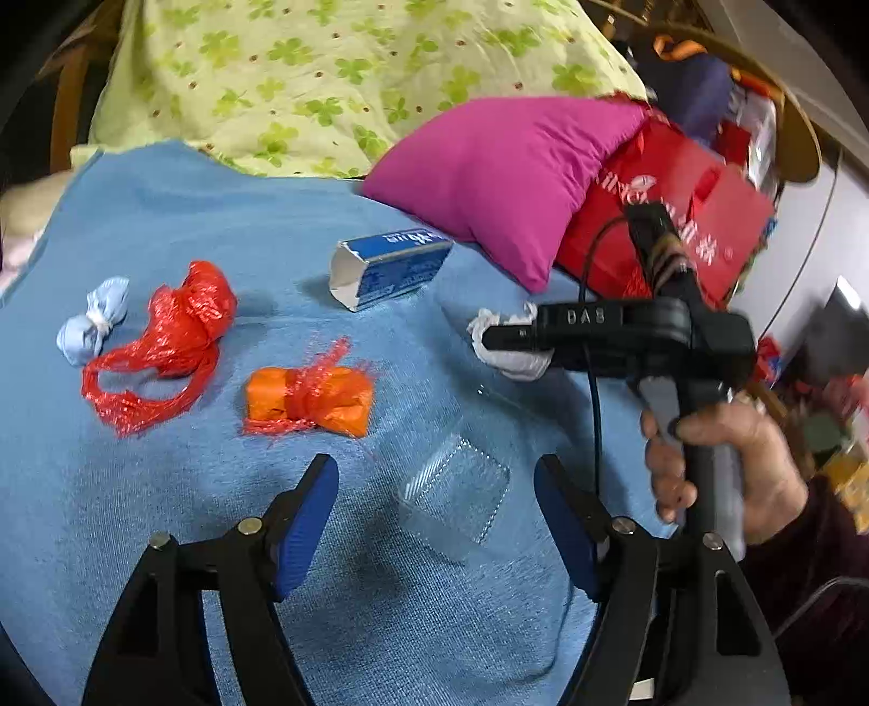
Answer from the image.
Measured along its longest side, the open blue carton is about 10.0 centimeters.
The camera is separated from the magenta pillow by 36.8 centimeters.
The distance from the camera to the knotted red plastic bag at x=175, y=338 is 14.6 centimeters.
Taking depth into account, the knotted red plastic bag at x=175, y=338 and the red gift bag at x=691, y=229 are 60.1 centimeters apart.
